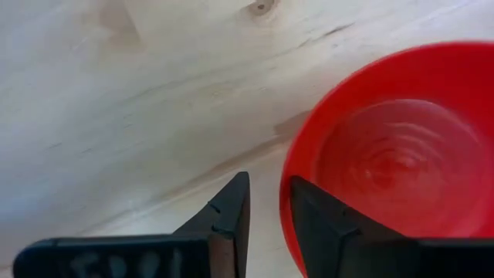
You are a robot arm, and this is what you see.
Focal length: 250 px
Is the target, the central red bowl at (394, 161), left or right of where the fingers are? Right
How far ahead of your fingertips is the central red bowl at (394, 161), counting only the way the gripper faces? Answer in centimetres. 2.6cm
